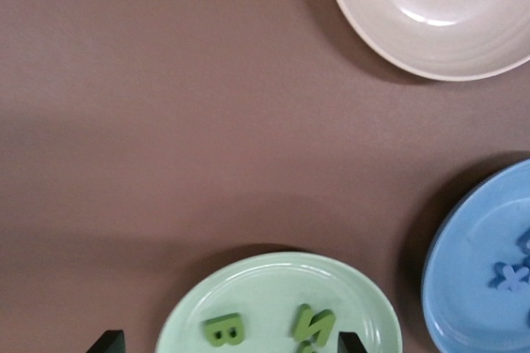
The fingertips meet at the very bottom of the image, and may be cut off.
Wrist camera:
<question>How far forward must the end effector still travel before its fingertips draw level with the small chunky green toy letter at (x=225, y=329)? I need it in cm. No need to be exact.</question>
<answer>12 cm</answer>
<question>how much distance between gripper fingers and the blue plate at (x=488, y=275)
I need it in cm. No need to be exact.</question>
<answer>26 cm</answer>
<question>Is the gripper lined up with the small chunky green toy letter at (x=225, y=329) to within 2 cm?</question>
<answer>no</answer>
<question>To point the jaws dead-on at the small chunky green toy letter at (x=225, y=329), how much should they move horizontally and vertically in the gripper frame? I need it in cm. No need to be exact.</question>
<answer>1 cm to the left; 4 cm down</answer>
